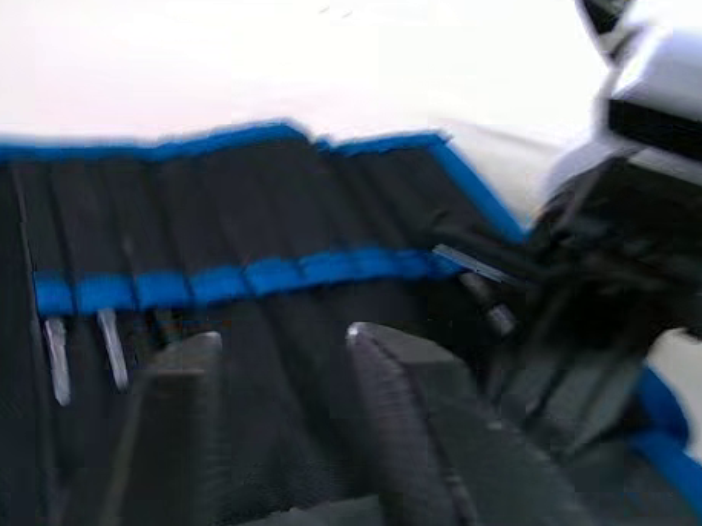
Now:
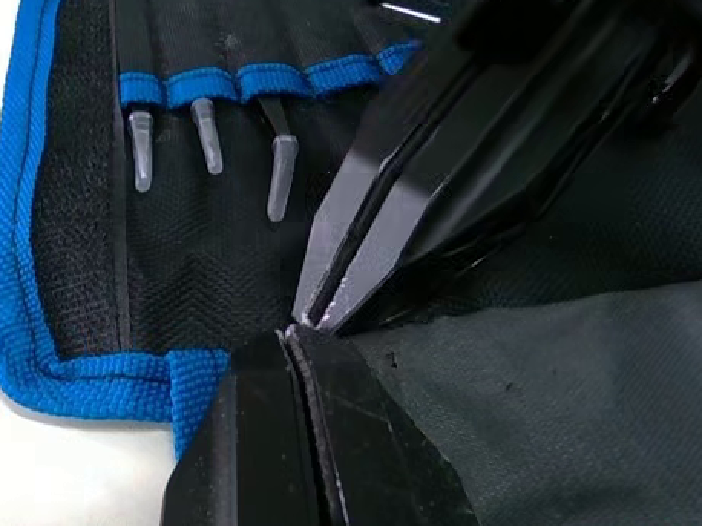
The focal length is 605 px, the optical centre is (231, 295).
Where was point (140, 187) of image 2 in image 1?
[60, 401]
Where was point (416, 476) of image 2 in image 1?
on the gripper
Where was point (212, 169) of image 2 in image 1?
[118, 384]
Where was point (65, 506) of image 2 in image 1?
out of view
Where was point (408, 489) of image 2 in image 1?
on the gripper
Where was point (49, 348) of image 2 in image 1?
out of view
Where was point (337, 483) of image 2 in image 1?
on the gripper
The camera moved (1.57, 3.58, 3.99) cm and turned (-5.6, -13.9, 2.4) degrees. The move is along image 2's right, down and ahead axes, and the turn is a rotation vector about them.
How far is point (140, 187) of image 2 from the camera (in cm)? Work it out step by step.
In image 1: (60, 401)
Lens distortion: small
With the camera's turn undone = (60, 401) rotated by (5.6, 13.9, -2.4) degrees = (215, 342)
Disparity in y = 342 − 187 = 155 px
Pixels from centre = 342 − 295 = 47 px
Depth = (focal length × move down − pixels from centre × move ahead) / disparity = (605 × 3.58 − 47 × 3.99) / 155 = (2165.9 − 187.53) / 155 = 1978.37 / 155 = 12.8 cm
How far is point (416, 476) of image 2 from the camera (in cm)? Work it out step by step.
In image 1: it moves with the camera, so can't triangulate
Depth ≈ 6.3 cm
